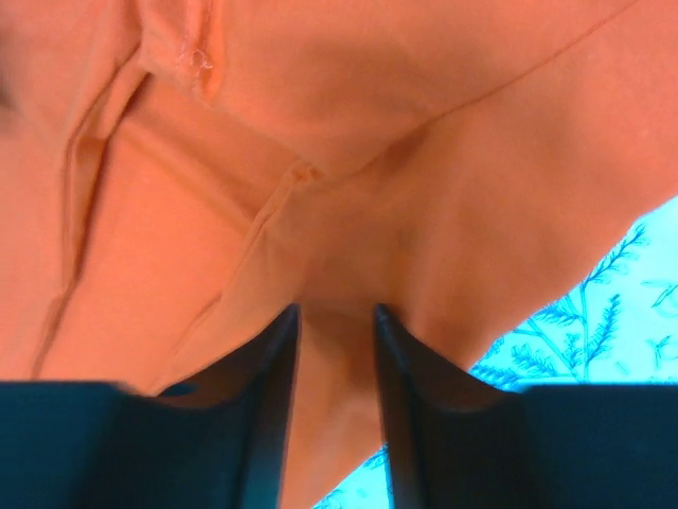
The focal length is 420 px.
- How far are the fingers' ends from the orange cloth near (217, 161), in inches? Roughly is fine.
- 3 in.
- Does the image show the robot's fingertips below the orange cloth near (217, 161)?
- Yes.
